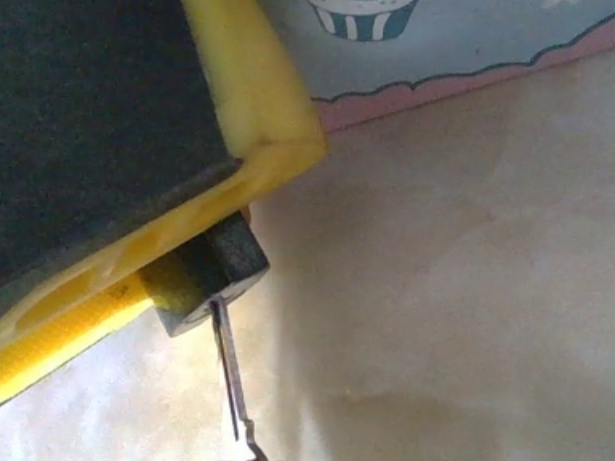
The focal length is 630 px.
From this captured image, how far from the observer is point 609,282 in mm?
88

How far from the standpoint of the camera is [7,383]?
0.092 metres

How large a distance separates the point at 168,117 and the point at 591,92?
6.7 centimetres

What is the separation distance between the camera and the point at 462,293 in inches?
3.92

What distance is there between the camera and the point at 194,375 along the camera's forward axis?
5.05 inches

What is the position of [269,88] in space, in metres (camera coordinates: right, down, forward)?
(-0.005, -0.017, 0.076)

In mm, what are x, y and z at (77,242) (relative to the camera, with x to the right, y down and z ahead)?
(-21, 1, 57)

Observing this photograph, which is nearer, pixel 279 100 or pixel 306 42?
pixel 279 100

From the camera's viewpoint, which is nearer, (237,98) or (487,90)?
(237,98)

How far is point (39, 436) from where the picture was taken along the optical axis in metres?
0.155

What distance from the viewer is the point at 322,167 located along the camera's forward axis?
128mm

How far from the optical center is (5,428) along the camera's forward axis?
16.6 cm

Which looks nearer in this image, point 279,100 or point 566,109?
point 279,100

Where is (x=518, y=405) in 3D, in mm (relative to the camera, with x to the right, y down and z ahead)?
(29, 24, 88)

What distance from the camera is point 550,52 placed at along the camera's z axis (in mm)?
102

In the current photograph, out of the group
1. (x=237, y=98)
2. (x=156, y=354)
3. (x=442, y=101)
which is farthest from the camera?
(x=156, y=354)

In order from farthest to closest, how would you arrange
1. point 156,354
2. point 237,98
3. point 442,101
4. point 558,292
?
point 156,354 > point 442,101 > point 558,292 > point 237,98

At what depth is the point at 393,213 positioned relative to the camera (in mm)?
113

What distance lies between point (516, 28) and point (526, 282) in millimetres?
38

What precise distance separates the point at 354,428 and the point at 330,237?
3.6 cm

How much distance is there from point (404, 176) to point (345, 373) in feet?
0.119

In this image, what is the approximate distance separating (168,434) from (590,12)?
10.5 centimetres

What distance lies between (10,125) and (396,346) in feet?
0.226
